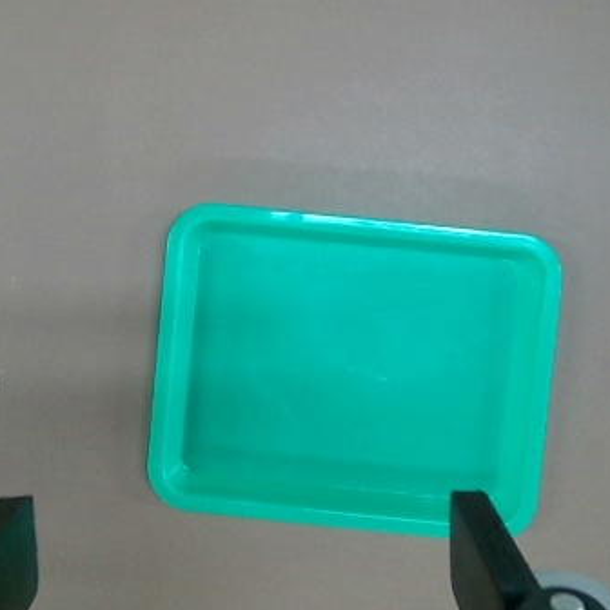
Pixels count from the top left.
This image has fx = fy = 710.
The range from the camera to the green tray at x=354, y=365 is 62 cm.
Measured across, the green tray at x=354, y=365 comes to 33 cm.
